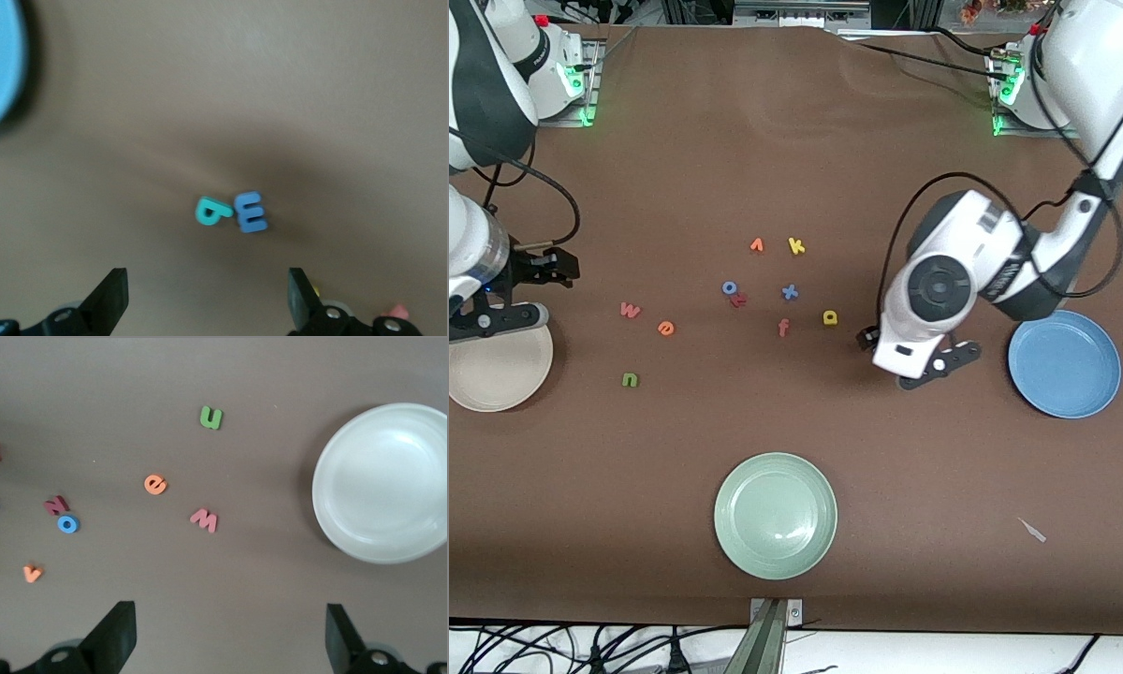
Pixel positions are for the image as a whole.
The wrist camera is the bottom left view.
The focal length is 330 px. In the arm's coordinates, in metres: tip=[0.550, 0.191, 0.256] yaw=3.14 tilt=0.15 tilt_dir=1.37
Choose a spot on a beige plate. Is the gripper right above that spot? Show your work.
Beige plate: pixel (395, 483)
Where the gripper would land: (250, 484)
Error right in the picture ≈ 0.184 m
Error up in the picture ≈ 0.002 m
Picture right, in the arm's axes = (cos(yaw), sin(yaw)) = (cos(3.14), sin(3.14)) = (-1.000, 0.002)
Picture up, in the arm's axes = (-sin(yaw), cos(yaw)) = (-0.002, -1.000)
Move = error right × picture right + error up × picture up = 0.184 × (-1.000, 0.002) + 0.002 × (-0.002, -1.000) = (-0.184, -0.002) m
New position = tip + move = (0.550, 0.191) + (-0.184, -0.002) = (0.366, 0.189) m
Distance to move = √((-0.184)² + (-0.002)²) = 0.184 m
Lined up (within 0.02 m)? 0.184 ≥ 0.02, so no
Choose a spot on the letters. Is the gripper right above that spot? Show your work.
Letters: pixel (203, 518)
Where the gripper would land: (250, 484)
Error right in the picture ≈ -0.063 m
Error up in the picture ≈ -0.044 m
Picture right, in the arm's axes = (cos(yaw), sin(yaw)) = (cos(3.14), sin(3.14)) = (-1.000, 0.002)
Picture up, in the arm's axes = (-sin(yaw), cos(yaw)) = (-0.002, -1.000)
Move = error right × picture right + error up × picture up = -0.063 × (-1.000, 0.002) + (-0.044) × (-0.002, -1.000) = (0.063, 0.044) m
New position = tip + move = (0.550, 0.191) + (0.063, 0.044) = (0.613, 0.235) m
Distance to move = √(0.063² + 0.044²) = 0.077 m
Lined up (within 0.02 m)? 0.077 ≥ 0.02, so no
